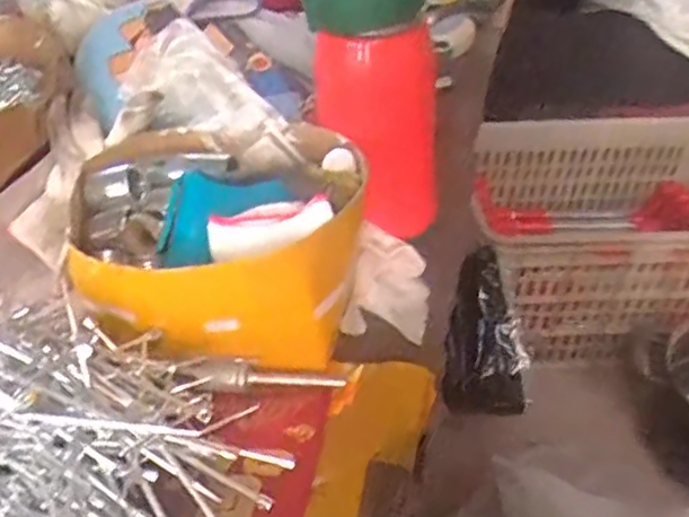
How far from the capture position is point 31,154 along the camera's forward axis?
0.430 metres

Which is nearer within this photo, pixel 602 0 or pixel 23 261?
pixel 23 261

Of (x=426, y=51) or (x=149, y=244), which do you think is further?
(x=426, y=51)

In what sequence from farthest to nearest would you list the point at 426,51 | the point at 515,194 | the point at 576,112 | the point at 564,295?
the point at 576,112 > the point at 515,194 > the point at 564,295 > the point at 426,51

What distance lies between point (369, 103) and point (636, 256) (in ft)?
2.373

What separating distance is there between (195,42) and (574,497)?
0.653 meters

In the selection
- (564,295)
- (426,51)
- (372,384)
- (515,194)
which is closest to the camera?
(372,384)

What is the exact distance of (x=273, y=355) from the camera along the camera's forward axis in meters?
0.400

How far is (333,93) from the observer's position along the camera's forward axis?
446 millimetres

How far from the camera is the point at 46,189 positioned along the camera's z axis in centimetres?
46.7

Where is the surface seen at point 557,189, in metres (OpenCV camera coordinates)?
(0.416, -0.136, 1.348)

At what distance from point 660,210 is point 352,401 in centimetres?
116.3

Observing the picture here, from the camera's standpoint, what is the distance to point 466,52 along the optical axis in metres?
0.729

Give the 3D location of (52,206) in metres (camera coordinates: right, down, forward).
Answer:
(-0.203, -0.037, 0.458)

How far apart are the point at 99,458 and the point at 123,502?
2.5cm

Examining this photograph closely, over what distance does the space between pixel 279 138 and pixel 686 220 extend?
3.870ft

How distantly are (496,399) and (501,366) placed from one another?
4.6cm

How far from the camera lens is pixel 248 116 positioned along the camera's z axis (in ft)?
1.469

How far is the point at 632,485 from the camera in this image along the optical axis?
3.283 feet

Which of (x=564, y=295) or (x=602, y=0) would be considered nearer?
(x=564, y=295)

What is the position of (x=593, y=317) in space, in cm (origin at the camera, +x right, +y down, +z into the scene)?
(39.8, 9.5, 110.6)

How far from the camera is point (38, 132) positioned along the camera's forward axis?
16.91 inches

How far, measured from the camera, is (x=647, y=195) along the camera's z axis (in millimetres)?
1337
